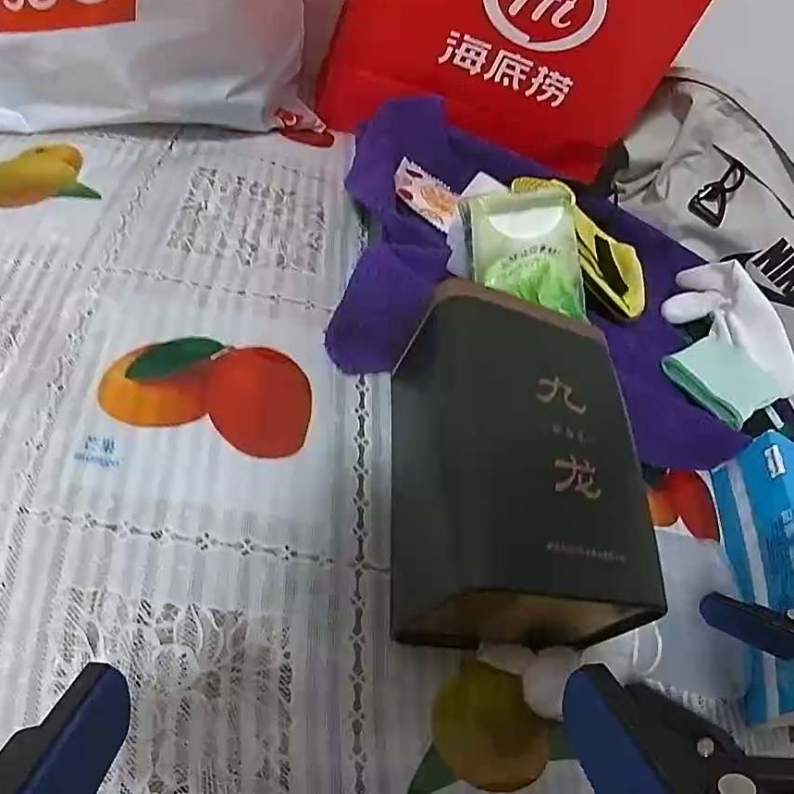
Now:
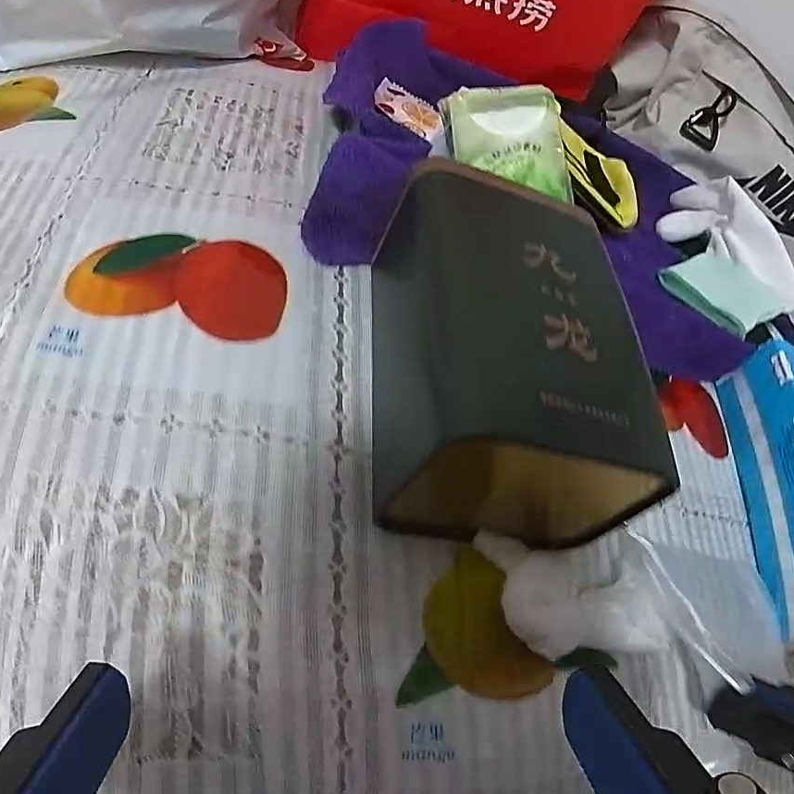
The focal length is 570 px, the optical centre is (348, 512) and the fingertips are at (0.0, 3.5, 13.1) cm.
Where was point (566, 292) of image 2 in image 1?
[576, 429]
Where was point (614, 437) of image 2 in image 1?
[611, 575]
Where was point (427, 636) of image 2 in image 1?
[435, 736]
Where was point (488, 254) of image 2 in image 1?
[504, 388]
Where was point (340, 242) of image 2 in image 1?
[362, 353]
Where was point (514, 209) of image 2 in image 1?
[530, 335]
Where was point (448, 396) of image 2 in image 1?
[464, 541]
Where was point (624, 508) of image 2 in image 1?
[620, 621]
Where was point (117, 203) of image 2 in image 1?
[146, 299]
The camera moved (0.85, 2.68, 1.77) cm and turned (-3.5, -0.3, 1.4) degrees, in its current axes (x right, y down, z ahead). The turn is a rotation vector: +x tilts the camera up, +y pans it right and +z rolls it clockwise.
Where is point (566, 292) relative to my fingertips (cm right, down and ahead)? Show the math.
Same point in image 1: (576, 429)
Lens distortion: too large to triangulate
Depth by eye ≈ 15.6 cm
Right of the camera ≈ 6.7 cm
Down from the camera ≈ -6.7 cm
Offset = (right, down, depth) − fingertips = (6.7, -6.7, 15.6) − (0.0, 3.5, 13.1) = (6.7, -10.2, 2.5) cm
Between the fingers? no
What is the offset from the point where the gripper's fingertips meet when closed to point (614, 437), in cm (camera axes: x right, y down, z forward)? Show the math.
Same point in image 1: (611, 575)
Lens distortion: too large to triangulate
Depth by eye ≈ 13.8 cm
Right of the camera ≈ 7.0 cm
Down from the camera ≈ -2.0 cm
Offset = (right, down, depth) − fingertips = (7.0, -2.0, 13.8) − (0.0, 3.5, 13.1) = (7.0, -5.5, 0.7) cm
Between the fingers? no
